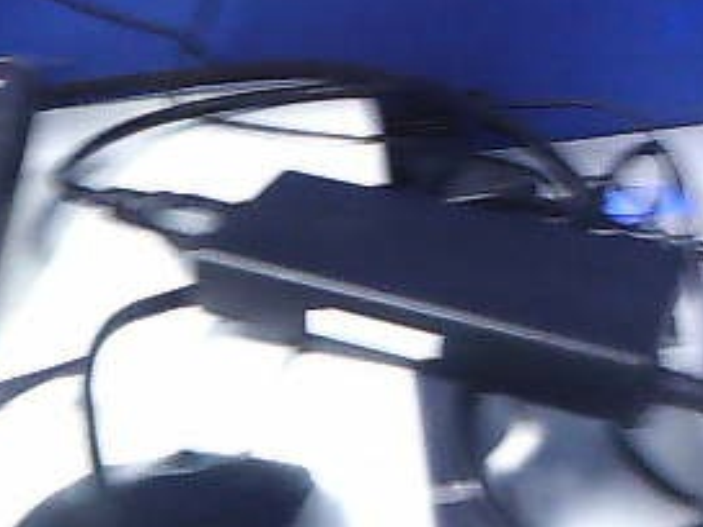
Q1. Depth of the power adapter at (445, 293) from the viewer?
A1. 30.5 centimetres

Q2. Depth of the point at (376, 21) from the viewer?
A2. 55.6 centimetres

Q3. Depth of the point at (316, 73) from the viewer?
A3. 53.9 centimetres

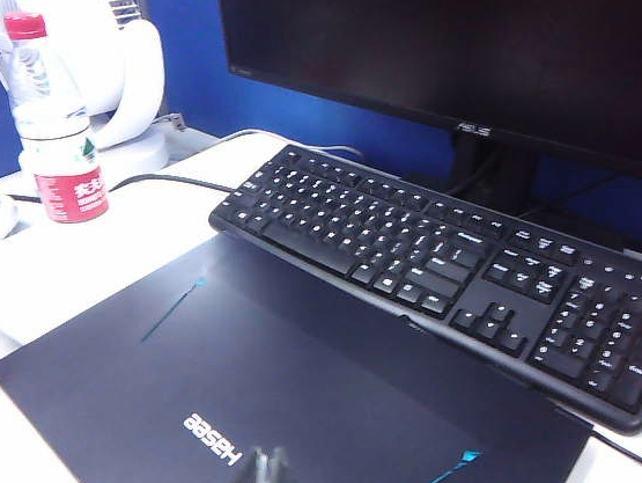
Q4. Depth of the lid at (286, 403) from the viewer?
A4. 35.2 centimetres

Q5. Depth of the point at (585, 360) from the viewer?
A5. 38.3 centimetres

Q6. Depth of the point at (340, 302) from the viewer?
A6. 43.2 centimetres

